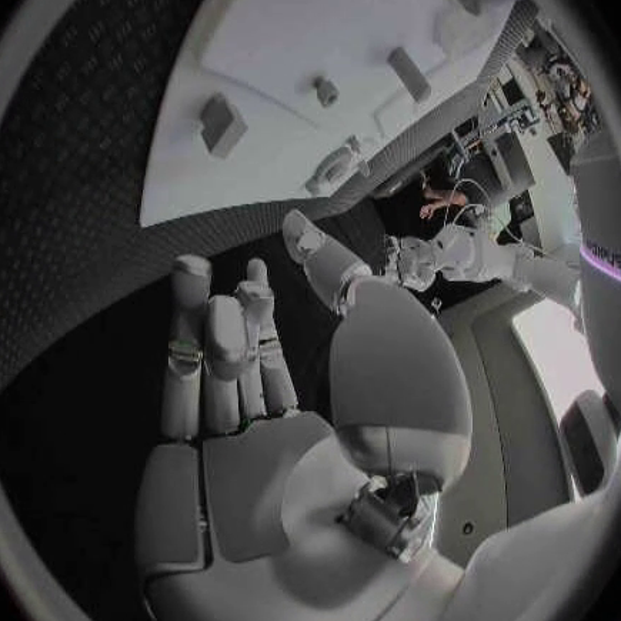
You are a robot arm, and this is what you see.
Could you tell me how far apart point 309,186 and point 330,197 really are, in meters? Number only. 0.217
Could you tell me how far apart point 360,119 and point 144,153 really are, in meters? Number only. 0.219
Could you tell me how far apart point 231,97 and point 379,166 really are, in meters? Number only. 0.494
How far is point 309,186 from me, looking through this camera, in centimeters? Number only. 26.2
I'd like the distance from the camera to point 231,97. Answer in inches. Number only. 3.0
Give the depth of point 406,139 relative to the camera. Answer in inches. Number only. 13.9
